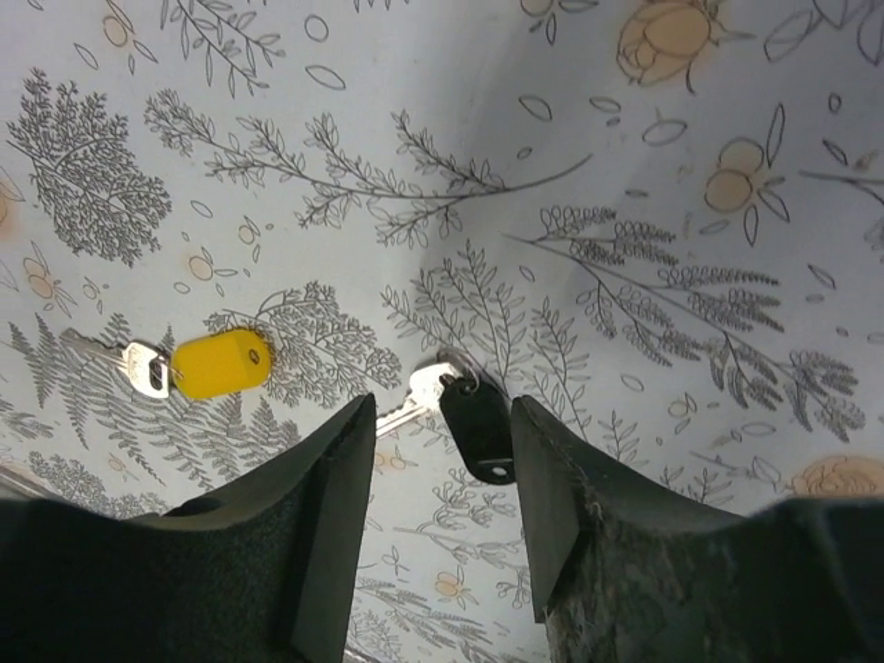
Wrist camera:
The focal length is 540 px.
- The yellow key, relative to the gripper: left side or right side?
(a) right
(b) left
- b
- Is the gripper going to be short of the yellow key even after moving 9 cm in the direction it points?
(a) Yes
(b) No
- b
